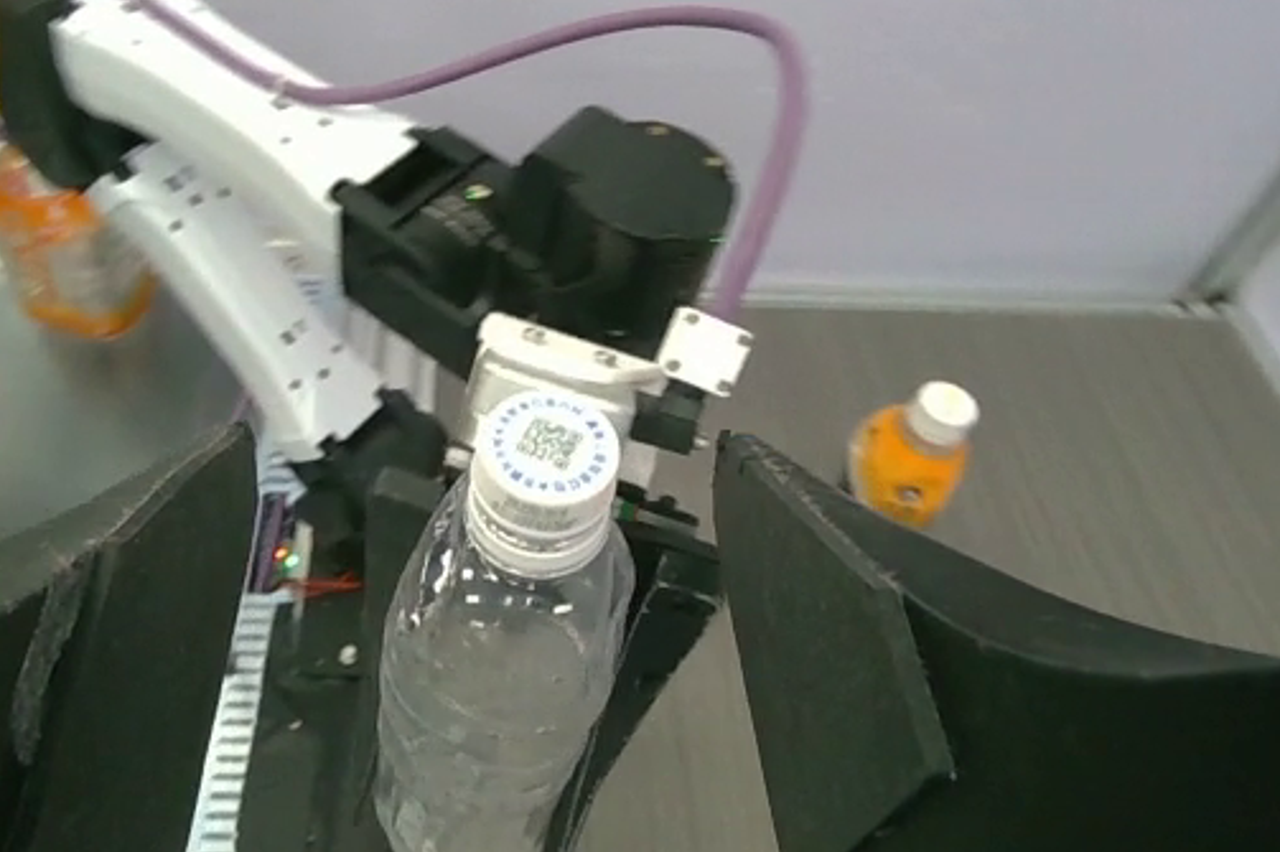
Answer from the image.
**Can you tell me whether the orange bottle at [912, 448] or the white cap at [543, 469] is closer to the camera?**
The white cap

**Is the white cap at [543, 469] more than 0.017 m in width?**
Yes

